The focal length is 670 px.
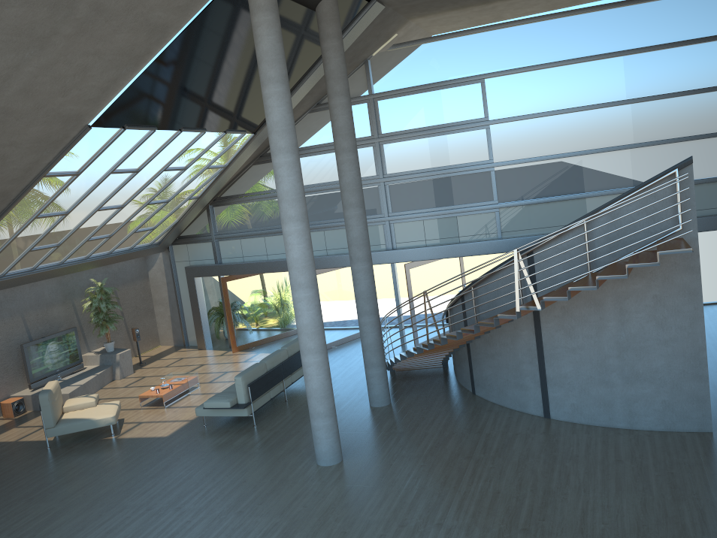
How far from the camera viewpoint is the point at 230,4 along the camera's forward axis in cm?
915

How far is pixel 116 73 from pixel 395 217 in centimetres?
743

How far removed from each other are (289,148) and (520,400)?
5255 mm

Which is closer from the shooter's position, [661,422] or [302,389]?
[661,422]

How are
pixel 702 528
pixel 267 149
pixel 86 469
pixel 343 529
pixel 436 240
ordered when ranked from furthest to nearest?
pixel 267 149, pixel 436 240, pixel 86 469, pixel 343 529, pixel 702 528

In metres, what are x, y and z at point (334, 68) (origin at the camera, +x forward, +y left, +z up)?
(10.83, 0.40, 3.27)

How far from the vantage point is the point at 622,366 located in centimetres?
919

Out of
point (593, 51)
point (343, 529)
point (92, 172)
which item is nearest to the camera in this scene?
point (343, 529)

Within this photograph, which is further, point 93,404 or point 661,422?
point 93,404

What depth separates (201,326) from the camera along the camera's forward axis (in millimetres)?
17804

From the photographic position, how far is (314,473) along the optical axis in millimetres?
9255

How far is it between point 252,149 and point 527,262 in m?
7.62

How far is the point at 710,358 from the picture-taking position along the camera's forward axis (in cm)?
1181

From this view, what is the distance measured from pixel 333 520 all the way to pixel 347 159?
5715 mm

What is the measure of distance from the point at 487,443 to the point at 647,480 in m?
2.25

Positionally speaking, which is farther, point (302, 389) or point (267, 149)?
point (267, 149)

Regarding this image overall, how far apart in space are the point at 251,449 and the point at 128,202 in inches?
236

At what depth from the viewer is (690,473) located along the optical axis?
7.87 metres

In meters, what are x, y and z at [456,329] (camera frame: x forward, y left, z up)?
(11.92, -1.75, -1.08)

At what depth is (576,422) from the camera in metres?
9.74

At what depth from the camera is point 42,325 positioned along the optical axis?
15323 millimetres

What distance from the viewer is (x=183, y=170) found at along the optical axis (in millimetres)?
13792

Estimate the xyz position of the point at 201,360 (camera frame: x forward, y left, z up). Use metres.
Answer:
(16.78, 3.96, -2.30)
